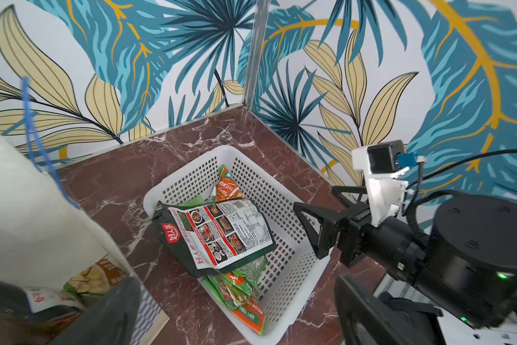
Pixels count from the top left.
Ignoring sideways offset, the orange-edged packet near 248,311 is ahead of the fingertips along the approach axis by 14.0 centimetres.
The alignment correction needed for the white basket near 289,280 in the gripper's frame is 11.1 centimetres right and 30.6 centimetres down.
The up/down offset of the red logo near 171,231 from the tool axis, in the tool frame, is 17.9 centimetres down.
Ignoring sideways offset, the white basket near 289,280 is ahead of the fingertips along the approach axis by 22.4 centimetres.
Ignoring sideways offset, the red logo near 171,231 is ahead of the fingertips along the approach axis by 22.3 centimetres.
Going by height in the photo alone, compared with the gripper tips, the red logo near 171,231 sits higher.
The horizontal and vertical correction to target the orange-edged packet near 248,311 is 1.9 centimetres right and 26.4 centimetres down.
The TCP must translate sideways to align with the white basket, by 11.1 centimetres right.
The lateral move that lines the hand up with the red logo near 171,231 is 12.0 centimetres left.
